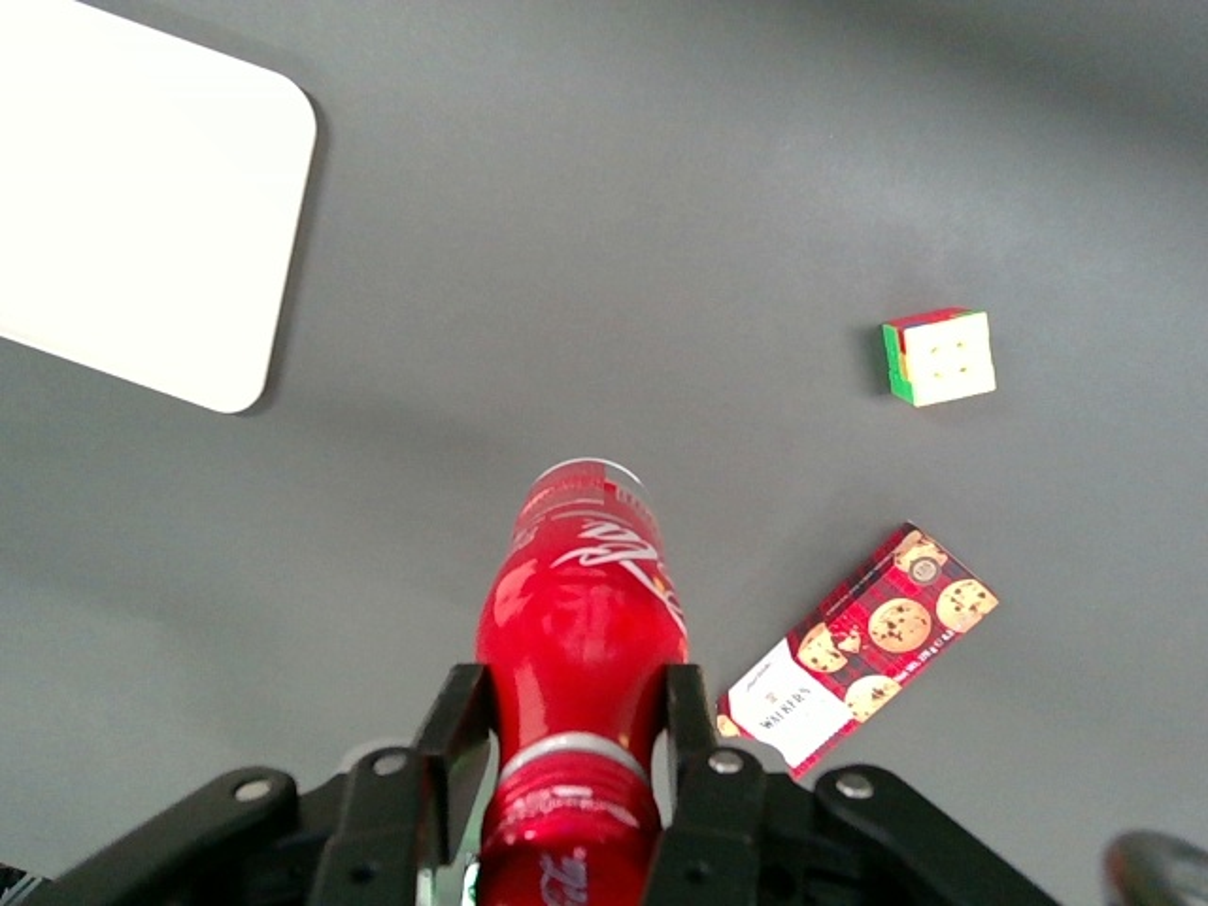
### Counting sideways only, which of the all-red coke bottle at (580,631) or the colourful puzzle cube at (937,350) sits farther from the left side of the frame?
the colourful puzzle cube

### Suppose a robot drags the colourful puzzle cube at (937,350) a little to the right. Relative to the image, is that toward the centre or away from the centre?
away from the centre

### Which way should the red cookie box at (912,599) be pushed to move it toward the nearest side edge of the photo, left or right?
right

